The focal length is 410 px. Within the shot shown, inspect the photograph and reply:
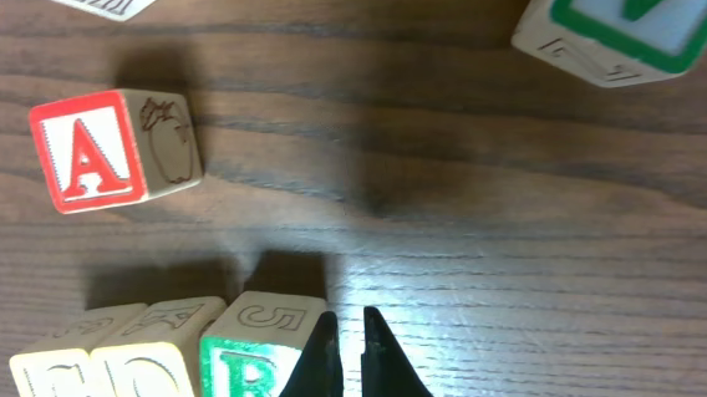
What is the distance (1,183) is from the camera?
0.470ft

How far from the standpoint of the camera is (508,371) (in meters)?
0.129

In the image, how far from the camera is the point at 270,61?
0.397 ft

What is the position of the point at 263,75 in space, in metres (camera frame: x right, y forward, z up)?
(-0.028, 0.122, 0.038)

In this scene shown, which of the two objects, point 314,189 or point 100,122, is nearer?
point 100,122

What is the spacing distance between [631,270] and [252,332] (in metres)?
0.109

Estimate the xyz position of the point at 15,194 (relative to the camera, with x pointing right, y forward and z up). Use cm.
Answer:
(-12.5, 14.3, 0.1)

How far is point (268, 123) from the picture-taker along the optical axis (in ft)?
0.409

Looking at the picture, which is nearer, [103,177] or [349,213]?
[103,177]

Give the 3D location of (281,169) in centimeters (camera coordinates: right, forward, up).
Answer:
(-2.3, 12.7, 0.9)

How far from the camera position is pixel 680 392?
12.2cm

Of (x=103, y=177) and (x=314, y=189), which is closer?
(x=103, y=177)

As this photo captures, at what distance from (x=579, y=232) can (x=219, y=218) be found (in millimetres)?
111

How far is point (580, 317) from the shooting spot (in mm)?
122

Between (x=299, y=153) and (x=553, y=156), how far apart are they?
0.074m

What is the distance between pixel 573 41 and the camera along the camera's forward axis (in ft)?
0.280

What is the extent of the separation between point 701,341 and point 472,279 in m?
0.066

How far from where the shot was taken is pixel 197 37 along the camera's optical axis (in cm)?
12.3

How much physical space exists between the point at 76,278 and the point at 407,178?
128mm

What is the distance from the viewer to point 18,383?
12.2cm
